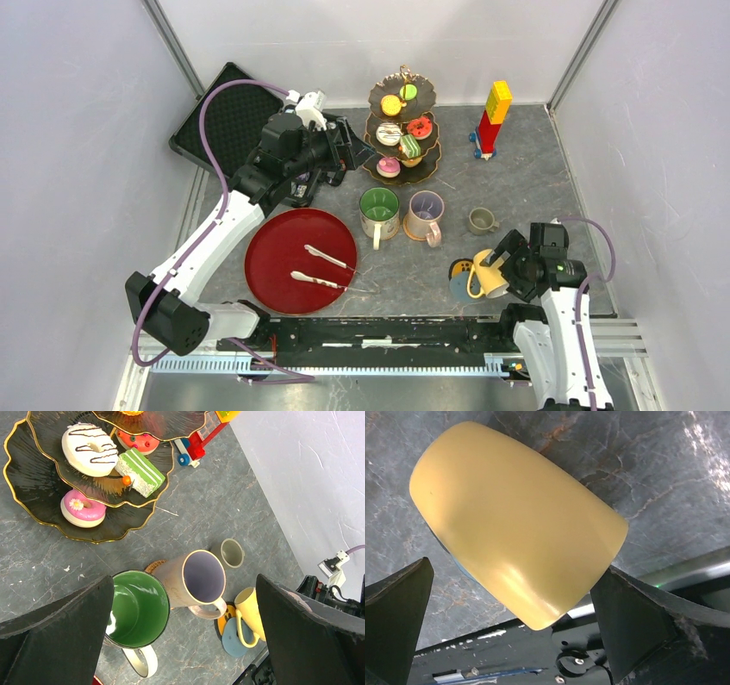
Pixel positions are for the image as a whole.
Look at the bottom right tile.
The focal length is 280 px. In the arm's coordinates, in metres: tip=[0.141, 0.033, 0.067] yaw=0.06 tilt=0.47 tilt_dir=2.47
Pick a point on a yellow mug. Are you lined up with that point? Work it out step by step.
Yellow mug: at (517, 519)
Spot straight below the gripper: (509, 563)
Offset right in the picture ≈ 0.008 m
Offset up in the picture ≈ 0.035 m
Picture right, in the arm's axes = (cos(yaw), sin(yaw)) = (cos(0.06), sin(0.06)) = (0.998, 0.060)
Picture up, in the arm's axes = (-sin(yaw), cos(yaw)) = (-0.060, 0.998)
Move = offset right × picture right + offset up × picture up = 0.008 × (0.998, 0.060) + 0.035 × (-0.060, 0.998) = (0.006, 0.035) m
Target = tip + move = (0.141, 0.033) + (0.006, 0.035) = (0.147, 0.068) m
Distance to move = √(0.006² + 0.035²) = 0.036 m
Lined up (within 0.02 m)? 0.036 ≥ 0.02, so no
